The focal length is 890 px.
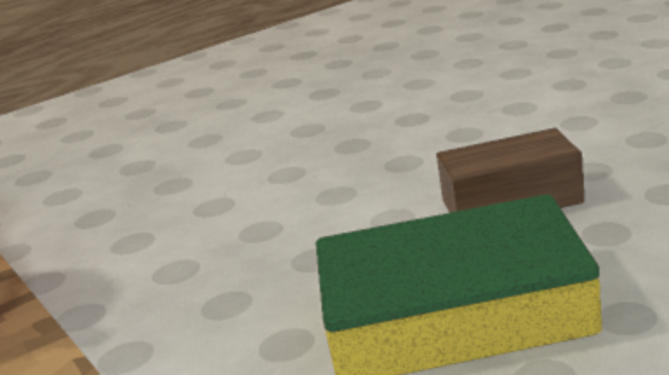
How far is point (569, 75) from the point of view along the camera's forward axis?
65.1cm

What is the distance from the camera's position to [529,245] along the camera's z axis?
371 mm

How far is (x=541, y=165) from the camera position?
1.490 ft

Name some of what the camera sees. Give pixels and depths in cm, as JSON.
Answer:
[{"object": "sponge", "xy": [456, 289], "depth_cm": 35.1}, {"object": "block", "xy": [511, 171], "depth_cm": 45.3}]

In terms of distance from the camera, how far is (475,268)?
0.363 meters

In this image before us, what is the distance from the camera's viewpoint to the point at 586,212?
45.7cm
